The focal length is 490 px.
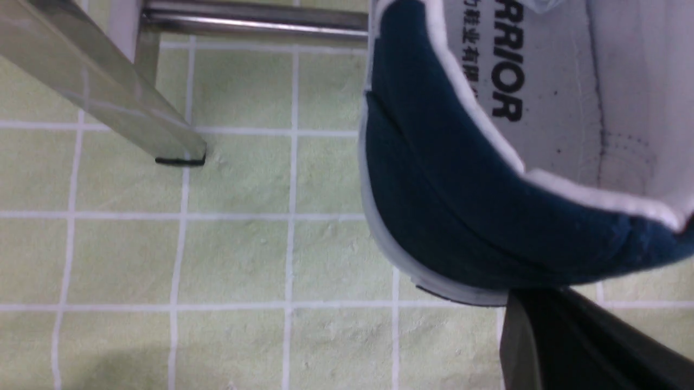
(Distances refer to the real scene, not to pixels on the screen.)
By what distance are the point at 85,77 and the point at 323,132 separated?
0.396 feet

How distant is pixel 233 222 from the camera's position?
221 millimetres

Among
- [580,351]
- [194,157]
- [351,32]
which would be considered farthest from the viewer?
[194,157]

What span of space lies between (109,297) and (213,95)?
101mm

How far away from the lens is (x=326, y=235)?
0.730 ft

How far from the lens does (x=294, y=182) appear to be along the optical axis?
0.226 metres

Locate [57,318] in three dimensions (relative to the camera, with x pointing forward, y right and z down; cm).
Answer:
(21.1, -12.5, 5.0)

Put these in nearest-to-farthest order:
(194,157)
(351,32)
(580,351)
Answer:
(580,351), (351,32), (194,157)

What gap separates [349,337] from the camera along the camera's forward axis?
21.8cm

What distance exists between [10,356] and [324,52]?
0.192 meters

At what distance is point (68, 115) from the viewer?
0.223 m

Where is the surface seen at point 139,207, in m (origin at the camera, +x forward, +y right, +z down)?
(0.220, -0.094, 0.003)

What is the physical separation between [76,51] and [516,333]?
11.4 centimetres

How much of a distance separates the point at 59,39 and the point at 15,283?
0.155 m

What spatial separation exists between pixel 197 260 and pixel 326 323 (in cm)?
6.4

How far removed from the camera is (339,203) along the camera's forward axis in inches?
8.88

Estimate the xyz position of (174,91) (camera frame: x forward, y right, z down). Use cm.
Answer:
(22.8, -8.2, -5.1)

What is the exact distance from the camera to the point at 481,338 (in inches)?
8.72

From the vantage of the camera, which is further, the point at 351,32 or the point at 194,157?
the point at 194,157

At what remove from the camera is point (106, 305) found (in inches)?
8.37

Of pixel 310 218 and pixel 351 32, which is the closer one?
pixel 351 32

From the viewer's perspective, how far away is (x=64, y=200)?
8.58 inches
